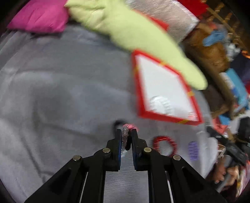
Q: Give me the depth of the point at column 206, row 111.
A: 440 mm
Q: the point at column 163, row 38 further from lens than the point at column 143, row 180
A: Yep
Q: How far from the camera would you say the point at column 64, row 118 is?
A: 127 mm
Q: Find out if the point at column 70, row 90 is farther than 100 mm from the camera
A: Yep
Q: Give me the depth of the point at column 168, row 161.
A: 63 mm
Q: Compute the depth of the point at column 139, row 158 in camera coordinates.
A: 70 mm
